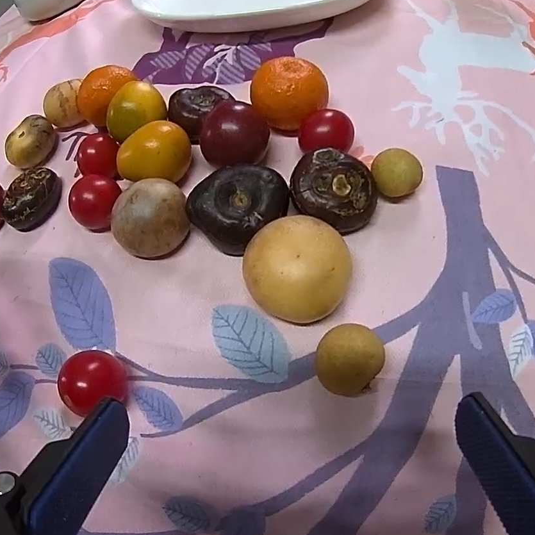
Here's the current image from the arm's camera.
Q1. Counting pixel columns from the left edge, does the small tan fruit near (350, 359) sit in a higher-numbered column than the lone red tomato near (91, 382)?
A1. Yes

Q2. Scanning the image from left to right, is the small tan fruit near (350, 359) passed before the lone red tomato near (91, 382)?
A2. No

